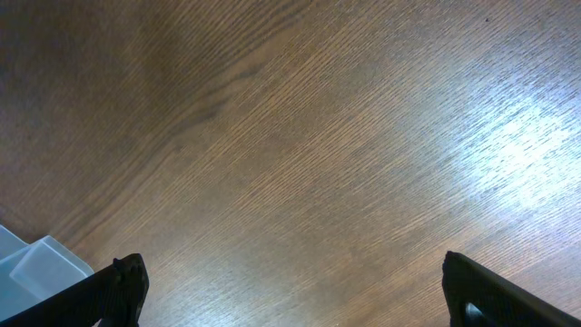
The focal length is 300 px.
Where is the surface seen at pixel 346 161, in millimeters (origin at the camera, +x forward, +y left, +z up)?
(244, -48, 1)

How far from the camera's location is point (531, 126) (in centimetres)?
22.0

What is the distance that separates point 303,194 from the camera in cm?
25.9

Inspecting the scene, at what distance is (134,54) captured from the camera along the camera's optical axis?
230 millimetres

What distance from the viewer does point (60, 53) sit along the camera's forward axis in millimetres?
236

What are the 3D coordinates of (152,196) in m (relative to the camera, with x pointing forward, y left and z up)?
(0.274, 0.127, -0.032)

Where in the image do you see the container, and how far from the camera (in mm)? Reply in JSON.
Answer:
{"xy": [37, 264], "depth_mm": 314}

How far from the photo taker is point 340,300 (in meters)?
0.296

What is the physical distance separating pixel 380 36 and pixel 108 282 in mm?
212

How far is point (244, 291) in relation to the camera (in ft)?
0.993

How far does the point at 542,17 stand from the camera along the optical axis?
0.195m

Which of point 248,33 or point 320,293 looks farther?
point 320,293

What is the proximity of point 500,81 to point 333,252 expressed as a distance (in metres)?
0.193

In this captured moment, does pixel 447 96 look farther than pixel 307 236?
No

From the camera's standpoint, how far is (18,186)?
0.285m

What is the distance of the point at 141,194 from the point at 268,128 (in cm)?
13.9

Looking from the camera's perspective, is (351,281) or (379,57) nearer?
(379,57)

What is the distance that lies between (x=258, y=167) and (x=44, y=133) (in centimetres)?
19.6
